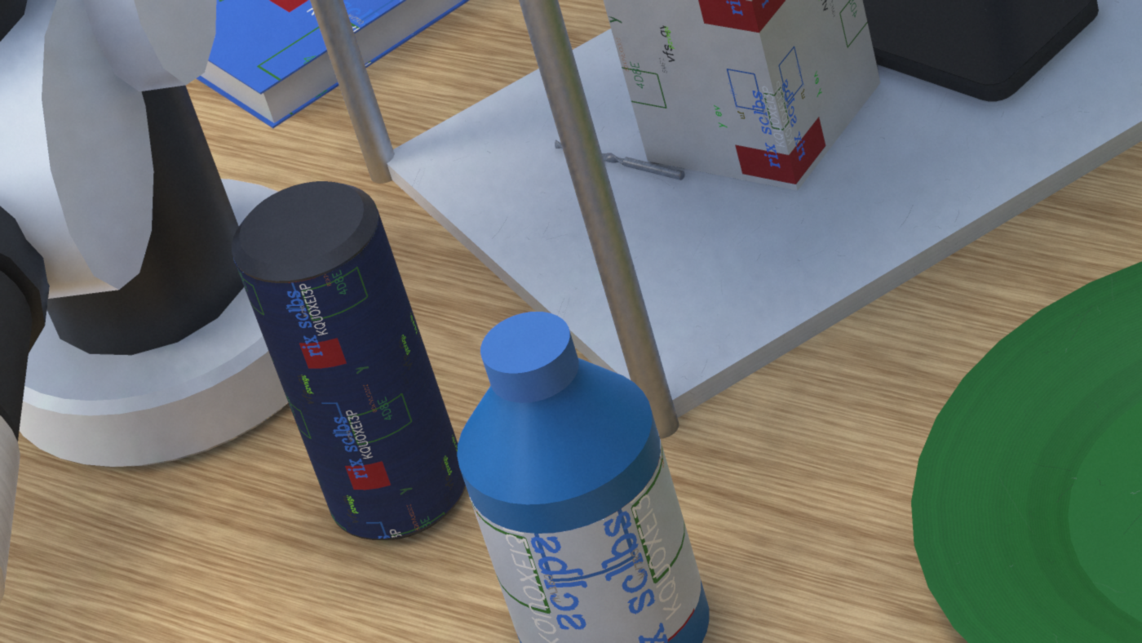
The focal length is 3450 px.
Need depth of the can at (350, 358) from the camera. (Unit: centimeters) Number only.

120.5

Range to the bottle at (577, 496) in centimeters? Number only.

112.0

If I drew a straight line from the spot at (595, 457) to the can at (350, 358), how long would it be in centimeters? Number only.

12.4

